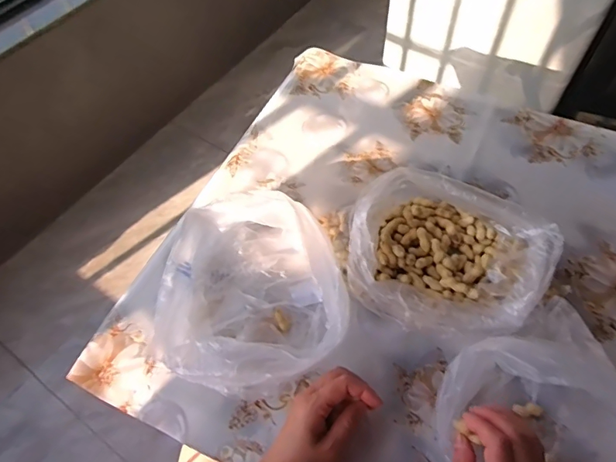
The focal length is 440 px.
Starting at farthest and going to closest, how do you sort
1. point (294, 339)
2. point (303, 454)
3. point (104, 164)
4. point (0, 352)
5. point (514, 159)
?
1. point (104, 164)
2. point (0, 352)
3. point (514, 159)
4. point (294, 339)
5. point (303, 454)

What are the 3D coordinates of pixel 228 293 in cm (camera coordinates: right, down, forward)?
(-9.7, 7.6, 54.3)

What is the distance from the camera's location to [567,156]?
65.7cm

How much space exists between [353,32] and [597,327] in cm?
156.3

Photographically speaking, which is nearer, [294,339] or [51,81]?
[294,339]

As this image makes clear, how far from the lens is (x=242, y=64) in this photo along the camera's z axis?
156.1cm

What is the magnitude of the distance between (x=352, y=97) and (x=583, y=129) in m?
0.358

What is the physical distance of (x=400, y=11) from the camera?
4.175 ft

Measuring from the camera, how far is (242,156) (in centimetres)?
67.6

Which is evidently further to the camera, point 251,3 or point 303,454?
point 251,3

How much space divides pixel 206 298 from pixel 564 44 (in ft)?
3.559

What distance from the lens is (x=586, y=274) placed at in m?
0.554

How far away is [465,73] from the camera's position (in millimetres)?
1271

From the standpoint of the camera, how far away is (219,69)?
5.006 feet

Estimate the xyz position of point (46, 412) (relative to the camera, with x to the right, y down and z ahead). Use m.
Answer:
(-0.611, 0.425, 1.037)

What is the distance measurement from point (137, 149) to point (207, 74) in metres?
0.347

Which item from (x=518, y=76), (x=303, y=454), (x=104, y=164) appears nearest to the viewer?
(x=303, y=454)

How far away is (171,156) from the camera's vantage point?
4.578ft

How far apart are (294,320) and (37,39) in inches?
38.17

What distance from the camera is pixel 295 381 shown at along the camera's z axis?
0.492 meters

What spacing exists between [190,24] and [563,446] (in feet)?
4.557

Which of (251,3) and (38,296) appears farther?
(251,3)

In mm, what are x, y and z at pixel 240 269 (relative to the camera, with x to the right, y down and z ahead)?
(-85, 48, 559)
